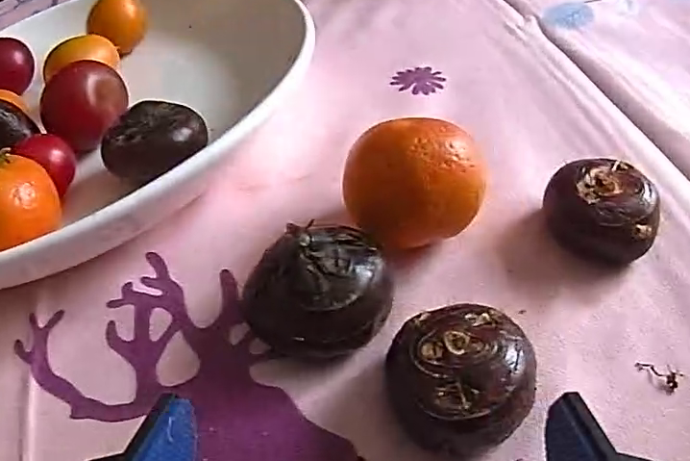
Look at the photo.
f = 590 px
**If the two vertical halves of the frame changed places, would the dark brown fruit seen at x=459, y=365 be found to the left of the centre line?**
yes

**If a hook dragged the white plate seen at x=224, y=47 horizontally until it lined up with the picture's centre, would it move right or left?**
right

